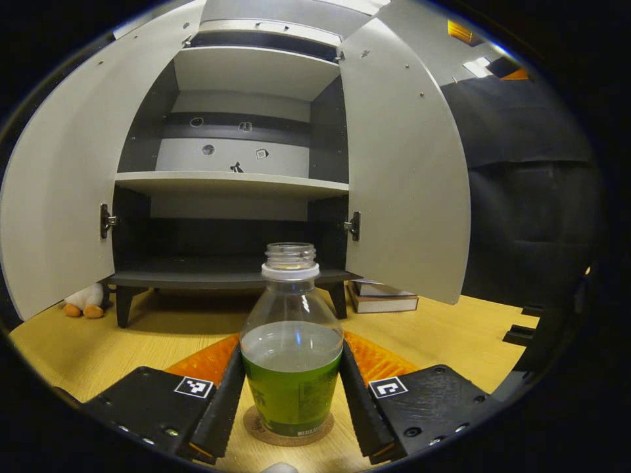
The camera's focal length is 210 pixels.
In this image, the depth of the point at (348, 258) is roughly 17 inches.
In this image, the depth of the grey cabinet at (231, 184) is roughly 15 inches.
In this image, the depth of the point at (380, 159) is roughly 14 inches.
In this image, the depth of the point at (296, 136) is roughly 26 inches.
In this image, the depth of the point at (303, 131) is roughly 26 inches.
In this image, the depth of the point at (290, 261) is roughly 4 inches.
